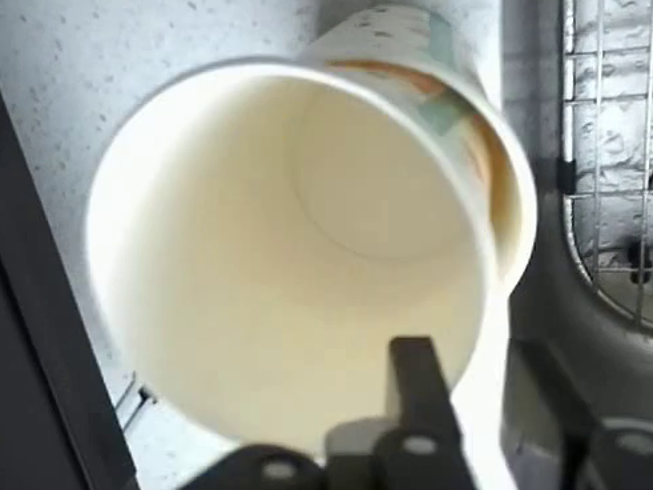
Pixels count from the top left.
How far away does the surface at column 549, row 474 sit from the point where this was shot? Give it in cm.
14.8
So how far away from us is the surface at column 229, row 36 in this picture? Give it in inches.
13.8
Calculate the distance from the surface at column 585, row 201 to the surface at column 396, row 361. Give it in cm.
46.8
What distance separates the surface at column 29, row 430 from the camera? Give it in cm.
32.0
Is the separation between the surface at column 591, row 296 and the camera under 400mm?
No
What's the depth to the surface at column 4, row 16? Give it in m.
0.363
